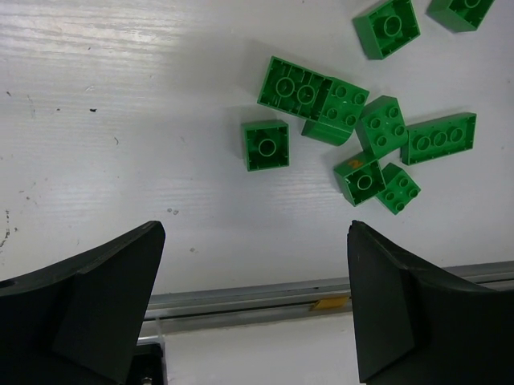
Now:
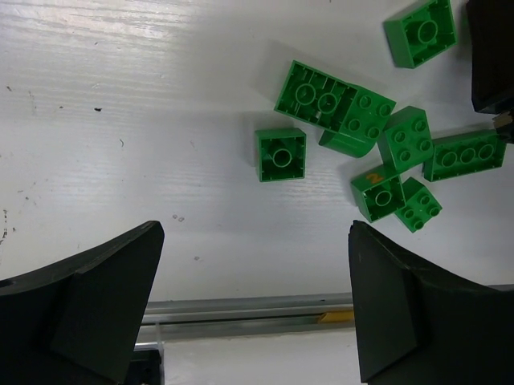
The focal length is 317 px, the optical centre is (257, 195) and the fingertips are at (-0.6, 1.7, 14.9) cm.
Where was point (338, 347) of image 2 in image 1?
[333, 333]
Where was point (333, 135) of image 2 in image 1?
[314, 125]
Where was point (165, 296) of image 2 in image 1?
[163, 289]
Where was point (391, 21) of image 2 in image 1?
[359, 17]
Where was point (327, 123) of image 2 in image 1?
[307, 114]
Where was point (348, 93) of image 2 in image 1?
[325, 84]
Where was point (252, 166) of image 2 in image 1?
[240, 158]
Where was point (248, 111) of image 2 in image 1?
[233, 105]
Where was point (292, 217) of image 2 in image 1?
[280, 206]
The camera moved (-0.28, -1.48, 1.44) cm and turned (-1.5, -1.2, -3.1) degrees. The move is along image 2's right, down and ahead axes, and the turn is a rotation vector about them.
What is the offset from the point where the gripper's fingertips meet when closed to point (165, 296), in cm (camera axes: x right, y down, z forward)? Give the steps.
In image 1: (163, 289)
Lens distortion: small
Corrected for the turn = (163, 289) rotated by (1.5, 1.2, 3.1) degrees = (166, 275)
Disparity in y = 275 - 296 = -21 px
Pixels from centre = 275 - 195 = 80 px
Depth = (focal length × move down - pixels from centre × move ahead) / disparity = (317 × (-1.48) - 80 × 1.44) / (-21) = (-469.16 - 115.2) / (-21) = -584.36 / (-21) = 27.8 cm
Right of the camera = (x - centre x) × depth / focal length = (165 - 257) × 27.8 / 317 = -8.1 cm
Down from the camera = (y - centre y) × depth / focal length = (296 - 195) × 27.8 / 317 = 8.9 cm
From the fingertips = (right, down, depth) - fingertips = (-8.1, 8.9, 27.8) - (-0.6, 1.7, 14.9) = (-7.5, 7.2, 12.9) cm
Between the fingers? no
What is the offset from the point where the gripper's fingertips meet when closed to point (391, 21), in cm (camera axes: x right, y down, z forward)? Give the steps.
In image 1: (359, 17)
Lens distortion: small
Corrected for the turn = (359, 17) rotated by (1.5, 1.2, 3.1) degrees = (378, 11)
Disparity in x = 378 - 391 = -13 px
Pixels from centre = 378 - 257 = 121 px
Depth = (focal length × move right - pixels from centre × move ahead) / disparity = (317 × (-0.28) - 121 × 1.44) / (-13) = (-88.76 - 174.24) / (-13) = -263 / (-13) = 20.2 cm
Right of the camera ≈ 8.7 cm
Down from the camera ≈ -11.3 cm
From the fingertips = (right, down, depth) - fingertips = (8.7, -11.3, 20.2) - (-0.6, 1.7, 14.9) = (9.3, -13.0, 5.3) cm
Between the fingers? no
